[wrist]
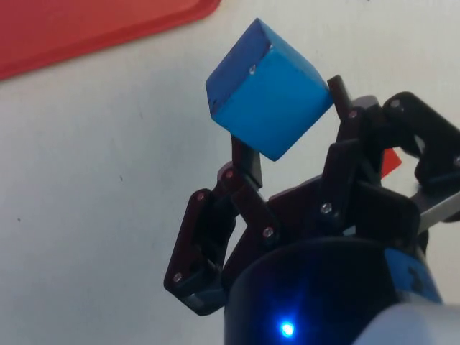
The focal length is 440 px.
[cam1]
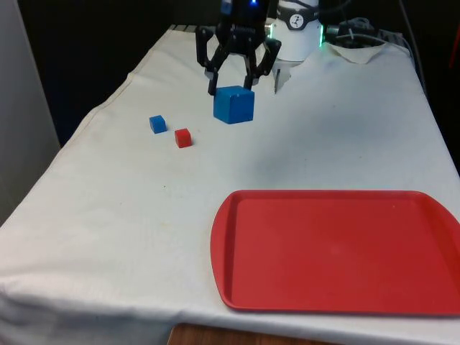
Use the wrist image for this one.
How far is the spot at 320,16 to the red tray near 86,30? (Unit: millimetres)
210 millimeters
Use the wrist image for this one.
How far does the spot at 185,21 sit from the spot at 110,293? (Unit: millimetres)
309 millimeters
